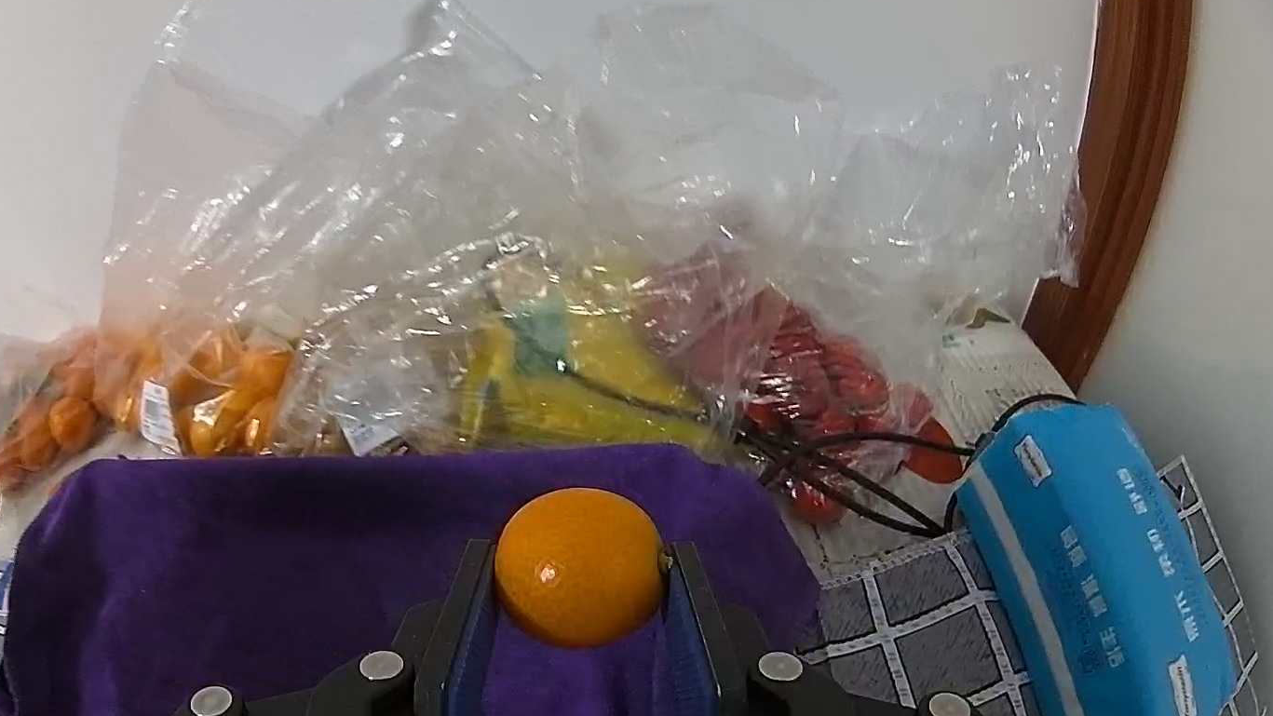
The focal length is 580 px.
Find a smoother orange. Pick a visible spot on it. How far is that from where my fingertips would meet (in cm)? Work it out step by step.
Where the fingertips would meet: at (585, 571), depth ~ 12.9 cm
Smoother orange: at (580, 580), depth ~ 10.1 cm
Forward = object depth - fingertip depth = 10.1 - 12.9 = -2.8 cm
Right of the fingertips ~ -0.1 cm
Down from the fingertips ~ -0.6 cm
Straight-line distance = sqrt(forward**2 + right**2 + down**2) = sqrt((-2.8)**2 + (-0.1)**2 + (-0.6)**2) = 2.9 cm
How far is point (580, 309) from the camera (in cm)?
23.6
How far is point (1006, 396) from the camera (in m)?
0.281
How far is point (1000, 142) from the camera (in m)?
0.205
